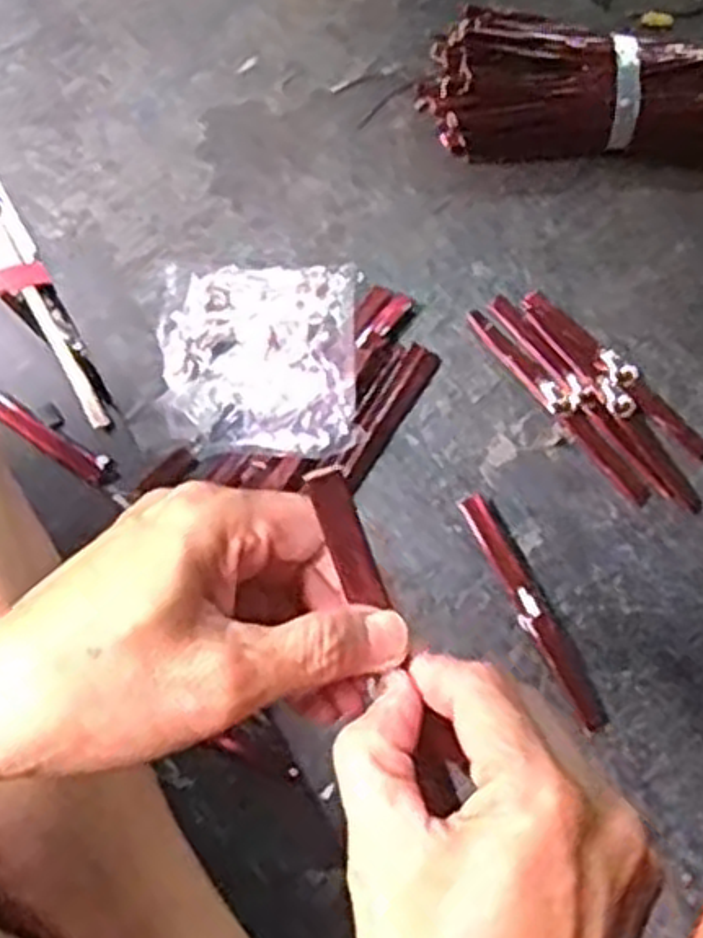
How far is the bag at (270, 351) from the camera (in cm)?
60.1
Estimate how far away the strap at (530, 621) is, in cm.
56.2
